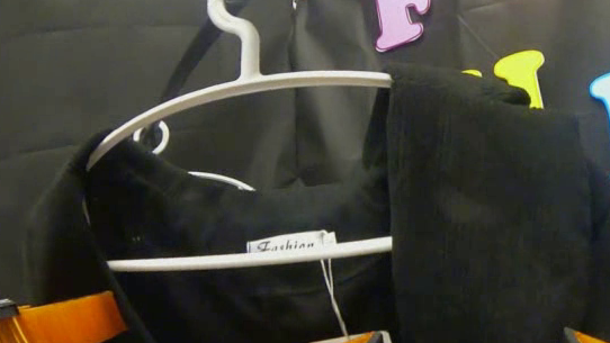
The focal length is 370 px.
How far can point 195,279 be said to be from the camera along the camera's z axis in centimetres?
21.3

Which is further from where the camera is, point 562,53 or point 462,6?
point 462,6

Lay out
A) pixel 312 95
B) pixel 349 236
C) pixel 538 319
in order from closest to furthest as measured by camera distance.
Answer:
pixel 538 319 → pixel 349 236 → pixel 312 95

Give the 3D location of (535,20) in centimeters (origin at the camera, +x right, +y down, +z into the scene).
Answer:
(49.7, -42.7, 65.7)

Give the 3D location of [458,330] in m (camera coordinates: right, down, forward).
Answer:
(0.062, 0.081, 0.135)

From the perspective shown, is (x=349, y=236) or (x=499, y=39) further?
(x=499, y=39)

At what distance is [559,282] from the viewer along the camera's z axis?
0.121 meters

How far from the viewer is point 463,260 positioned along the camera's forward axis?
136mm

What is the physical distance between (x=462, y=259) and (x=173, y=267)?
0.167m

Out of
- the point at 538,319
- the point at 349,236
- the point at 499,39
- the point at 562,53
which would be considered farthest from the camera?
the point at 499,39

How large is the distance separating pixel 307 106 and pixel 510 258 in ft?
3.523

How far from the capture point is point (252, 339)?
0.203 metres

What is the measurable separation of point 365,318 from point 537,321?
90 mm

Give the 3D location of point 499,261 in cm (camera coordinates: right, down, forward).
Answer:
(7.9, 4.4, 13.0)

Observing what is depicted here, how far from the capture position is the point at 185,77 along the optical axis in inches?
13.36

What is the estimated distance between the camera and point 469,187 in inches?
5.35

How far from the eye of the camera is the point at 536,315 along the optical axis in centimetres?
12.2

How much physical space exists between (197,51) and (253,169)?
0.950 meters

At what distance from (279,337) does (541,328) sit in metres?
0.146

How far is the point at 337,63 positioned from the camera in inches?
44.42

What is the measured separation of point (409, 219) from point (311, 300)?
8.3 cm

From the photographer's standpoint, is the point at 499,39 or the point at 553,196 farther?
the point at 499,39

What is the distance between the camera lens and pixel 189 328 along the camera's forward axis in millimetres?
209
